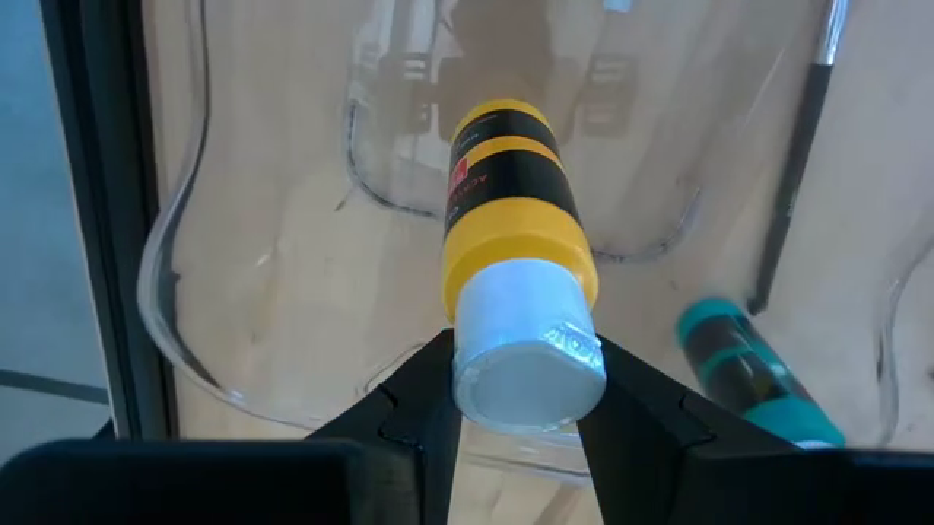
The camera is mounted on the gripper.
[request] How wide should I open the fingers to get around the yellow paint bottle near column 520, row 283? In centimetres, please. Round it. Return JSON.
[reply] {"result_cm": 3}
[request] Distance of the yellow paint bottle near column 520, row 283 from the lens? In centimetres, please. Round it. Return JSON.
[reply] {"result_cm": 8}
